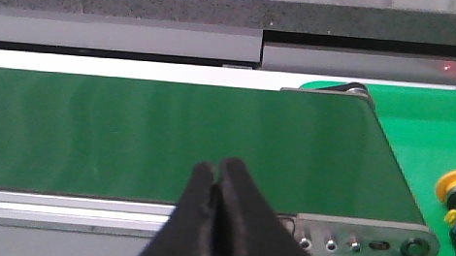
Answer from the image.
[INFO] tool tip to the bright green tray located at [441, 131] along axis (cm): 33.8
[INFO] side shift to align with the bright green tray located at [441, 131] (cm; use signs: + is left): -22.4
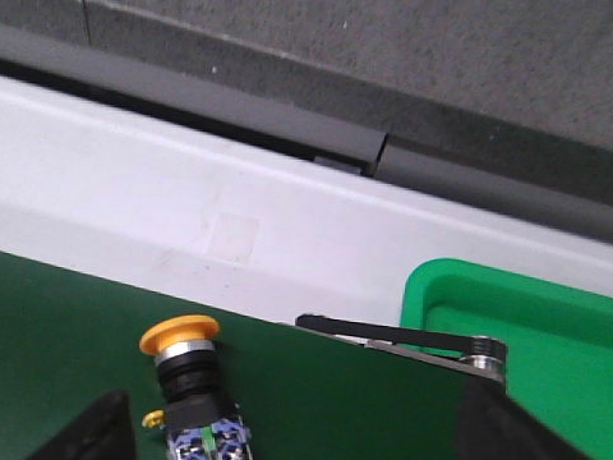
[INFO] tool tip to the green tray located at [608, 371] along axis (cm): 27.8
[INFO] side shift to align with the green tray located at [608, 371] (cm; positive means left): -20.9
